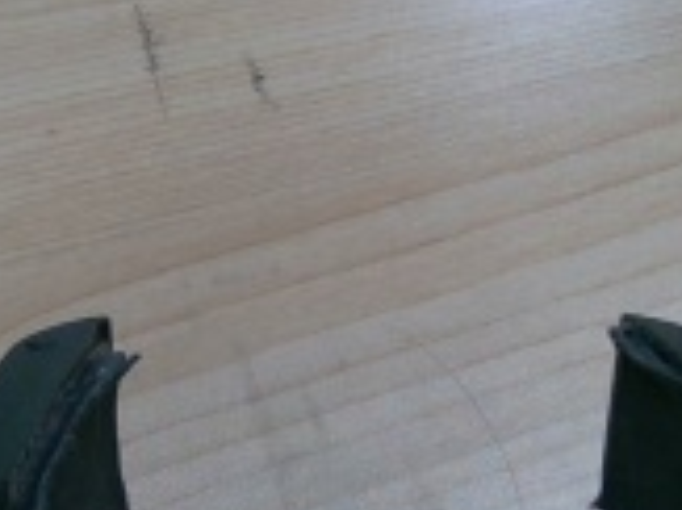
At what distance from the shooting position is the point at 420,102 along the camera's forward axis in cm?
19.6

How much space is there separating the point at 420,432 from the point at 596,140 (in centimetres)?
7.6

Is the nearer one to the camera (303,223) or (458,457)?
(458,457)

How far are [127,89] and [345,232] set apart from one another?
2.35 inches

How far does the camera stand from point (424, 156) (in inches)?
7.39

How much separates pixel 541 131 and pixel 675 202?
3.0cm

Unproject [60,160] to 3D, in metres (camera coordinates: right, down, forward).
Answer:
(-0.058, -0.019, 0.184)

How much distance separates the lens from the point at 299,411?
154mm

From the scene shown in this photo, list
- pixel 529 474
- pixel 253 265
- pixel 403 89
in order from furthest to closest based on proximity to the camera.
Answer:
pixel 403 89 > pixel 253 265 > pixel 529 474

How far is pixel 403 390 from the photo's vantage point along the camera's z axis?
15.7 cm

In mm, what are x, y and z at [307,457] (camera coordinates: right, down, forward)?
(-6, 34, 149)

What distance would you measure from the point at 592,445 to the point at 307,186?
7.3 centimetres

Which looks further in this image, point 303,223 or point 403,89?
point 403,89

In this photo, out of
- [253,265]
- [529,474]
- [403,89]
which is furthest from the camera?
[403,89]

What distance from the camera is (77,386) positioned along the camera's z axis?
85 millimetres

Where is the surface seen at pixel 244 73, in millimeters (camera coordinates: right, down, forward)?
(-21, -39, 200)

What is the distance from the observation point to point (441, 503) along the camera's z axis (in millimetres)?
145

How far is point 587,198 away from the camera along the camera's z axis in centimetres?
18.3

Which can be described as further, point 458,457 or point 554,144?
point 554,144

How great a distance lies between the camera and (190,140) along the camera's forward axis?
0.188 m

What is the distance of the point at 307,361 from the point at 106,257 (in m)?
0.044

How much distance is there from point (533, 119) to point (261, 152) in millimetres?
57

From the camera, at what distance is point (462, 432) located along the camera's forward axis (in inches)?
6.01
